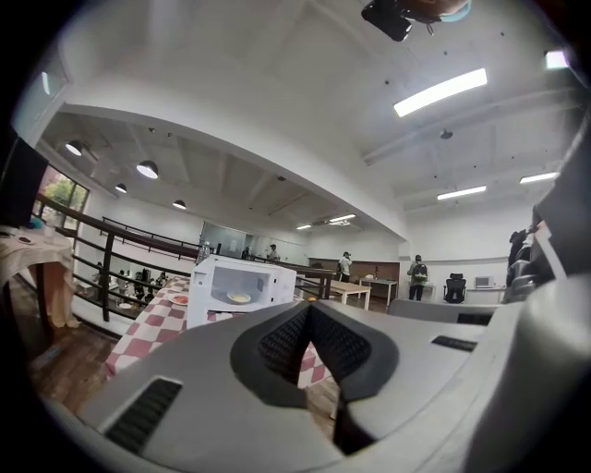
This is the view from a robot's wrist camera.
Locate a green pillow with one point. Not found.
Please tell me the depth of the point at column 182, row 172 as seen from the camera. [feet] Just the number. 10.9
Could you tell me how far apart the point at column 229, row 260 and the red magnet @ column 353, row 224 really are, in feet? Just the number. No red magnet visible.
